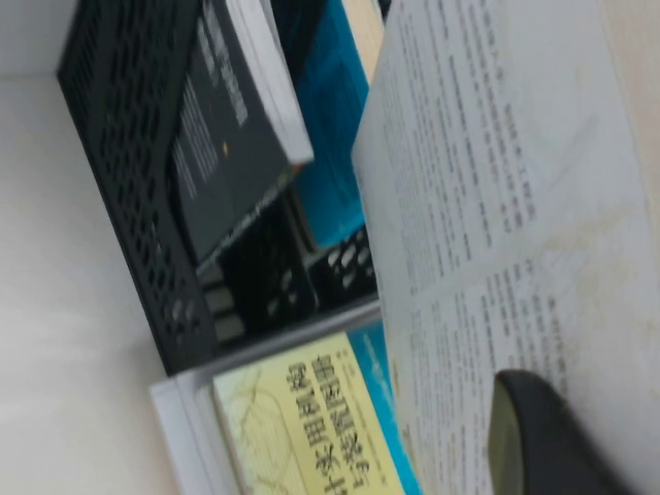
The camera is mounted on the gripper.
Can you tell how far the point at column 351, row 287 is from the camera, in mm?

495 mm.

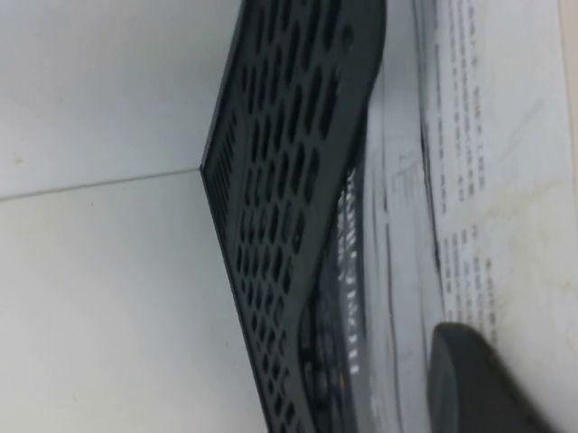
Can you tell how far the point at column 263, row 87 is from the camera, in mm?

235 mm.

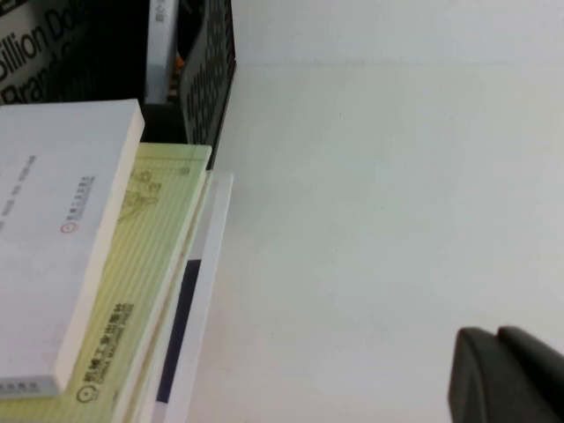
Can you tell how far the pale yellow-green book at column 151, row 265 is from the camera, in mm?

232 mm.

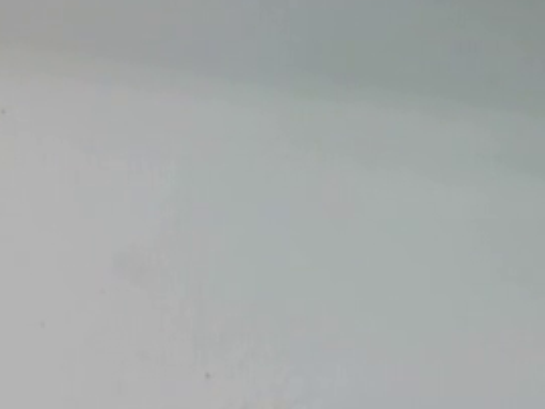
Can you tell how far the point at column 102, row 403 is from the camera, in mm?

332 mm.

